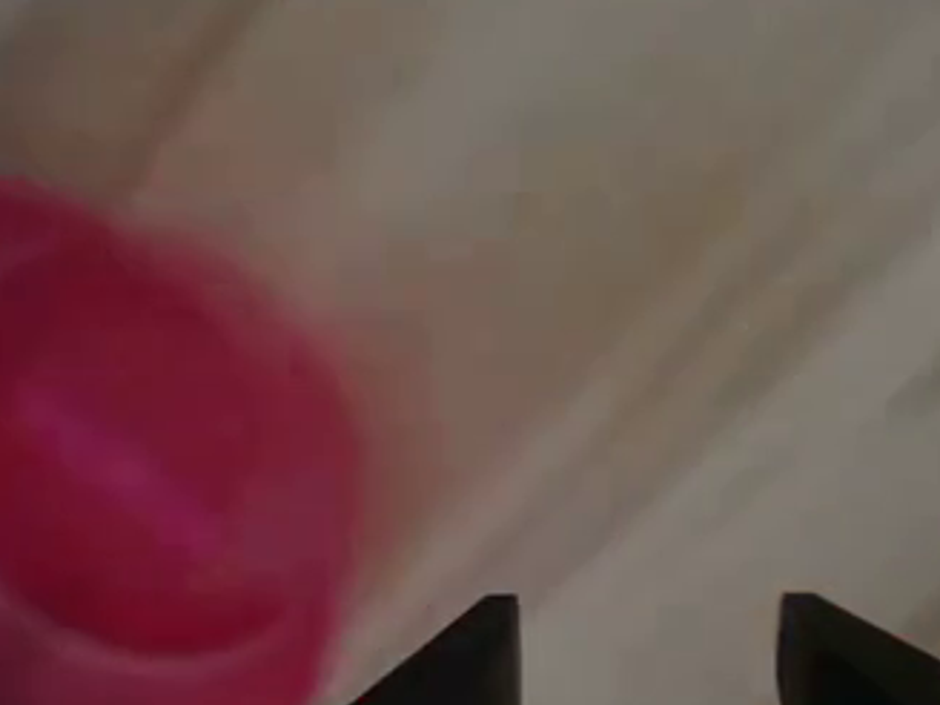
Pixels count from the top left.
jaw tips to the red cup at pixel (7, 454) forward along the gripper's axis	8.0 centimetres
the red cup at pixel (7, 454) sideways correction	left: 12.4 centimetres
